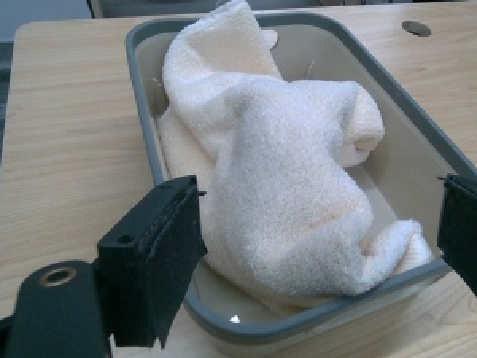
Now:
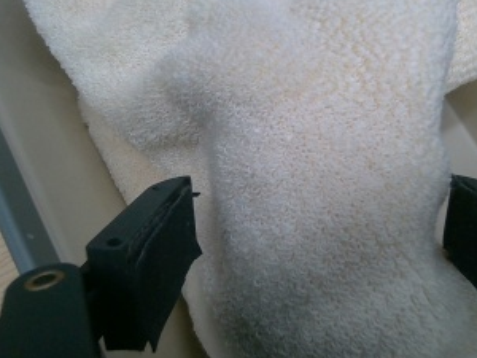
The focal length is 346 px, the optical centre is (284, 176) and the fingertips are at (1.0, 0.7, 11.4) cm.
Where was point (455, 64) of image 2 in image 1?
[358, 124]
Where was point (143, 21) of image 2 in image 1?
[217, 84]
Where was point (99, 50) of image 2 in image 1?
[193, 90]
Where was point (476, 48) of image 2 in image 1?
[367, 119]
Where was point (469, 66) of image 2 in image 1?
[364, 127]
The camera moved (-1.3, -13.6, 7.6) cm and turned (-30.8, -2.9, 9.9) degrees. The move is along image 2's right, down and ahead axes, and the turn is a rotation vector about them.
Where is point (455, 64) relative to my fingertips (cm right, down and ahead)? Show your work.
Match in image 1: (358, 124)
Lens distortion: small
Corrected for the turn = (358, 124) rotated by (30.8, 2.9, -9.9) degrees = (369, -129)
Shift in y = -129 - 64 = -193 px
Pixels from centre = -129 - 176 = -305 px
Depth = (focal length * move down - pixels from centre * move ahead) / shift = (346 * (-13.6) - (-305) * 7.6) / (-193) = (-4705.6 - (-2318)) / (-193) = -2387.6 / (-193) = 12.4 cm
Right of the camera = (x - centre x) * depth / focal length = (455 - 284) * 12.4 / 346 = 6.1 cm
Down from the camera = (y - centre y) * depth / focal length = (64 - 176) * 12.4 / 346 = -4.0 cm
Offset = (right, down, depth) - fingertips = (6.1, -4.0, 12.4) - (1.0, 0.7, 11.4) = (5.1, -4.7, 1.0) cm
Between the fingers? no
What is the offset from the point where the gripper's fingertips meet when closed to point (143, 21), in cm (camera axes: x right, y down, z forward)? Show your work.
Match in image 1: (217, 84)
Lens distortion: small
Corrected for the turn = (217, 84) rotated by (30.8, 2.9, -9.9) degrees = (174, -155)
Shift in y = -155 - 21 = -176 px
Pixels from centre = -155 - 176 = -331 px
Depth = (focal length * move down - pixels from centre * move ahead) / shift = (346 * (-13.6) - (-331) * 7.6) / (-176) = (-4705.6 - (-2515.6)) / (-176) = -2190 / (-176) = 12.4 cm
Right of the camera = (x - centre x) * depth / focal length = (143 - 284) * 12.4 / 346 = -5.1 cm
Down from the camera = (y - centre y) * depth / focal length = (21 - 176) * 12.4 / 346 = -5.6 cm
Offset = (right, down, depth) - fingertips = (-5.1, -5.6, 12.4) - (1.0, 0.7, 11.4) = (-6.1, -6.3, 1.0) cm
Between the fingers? no
